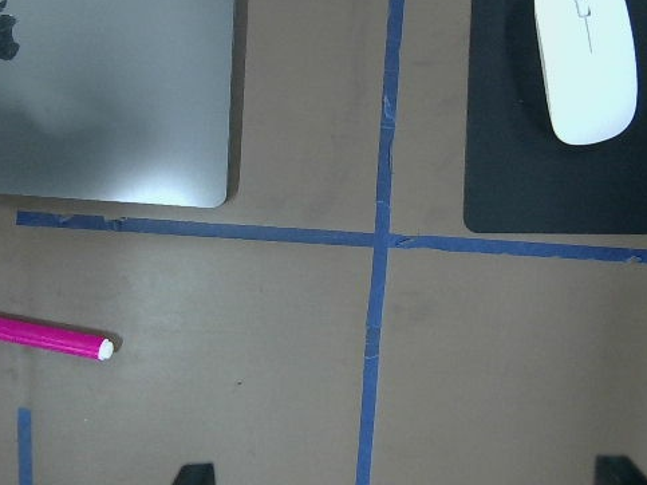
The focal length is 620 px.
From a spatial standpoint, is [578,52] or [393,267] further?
[393,267]

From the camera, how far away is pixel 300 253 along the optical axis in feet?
1.421

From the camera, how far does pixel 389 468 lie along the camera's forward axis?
0.454m

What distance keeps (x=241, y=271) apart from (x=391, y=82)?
0.164 metres

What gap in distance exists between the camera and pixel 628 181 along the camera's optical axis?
1.372 ft

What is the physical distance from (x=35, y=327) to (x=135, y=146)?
14.5 centimetres

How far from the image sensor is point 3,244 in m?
0.441

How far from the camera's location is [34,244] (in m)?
0.440

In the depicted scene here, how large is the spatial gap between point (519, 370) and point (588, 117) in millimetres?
181

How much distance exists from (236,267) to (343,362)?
10.1 centimetres

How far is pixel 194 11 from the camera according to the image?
0.407 m

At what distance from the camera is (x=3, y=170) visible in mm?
426

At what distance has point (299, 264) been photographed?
1.425 ft

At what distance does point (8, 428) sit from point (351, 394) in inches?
9.82

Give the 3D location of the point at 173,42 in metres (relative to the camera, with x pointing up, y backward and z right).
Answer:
(0.130, -0.410, -0.097)

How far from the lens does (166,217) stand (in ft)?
1.419

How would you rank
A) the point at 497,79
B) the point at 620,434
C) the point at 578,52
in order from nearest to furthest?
the point at 578,52 < the point at 497,79 < the point at 620,434

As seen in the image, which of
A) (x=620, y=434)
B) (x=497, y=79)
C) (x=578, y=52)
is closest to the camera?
(x=578, y=52)

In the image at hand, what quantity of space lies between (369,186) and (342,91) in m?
0.066

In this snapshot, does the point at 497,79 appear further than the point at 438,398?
No

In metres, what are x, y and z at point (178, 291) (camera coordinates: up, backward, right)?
(-0.034, -0.440, -0.101)

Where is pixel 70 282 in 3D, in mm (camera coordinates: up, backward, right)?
(-28, -442, -176)
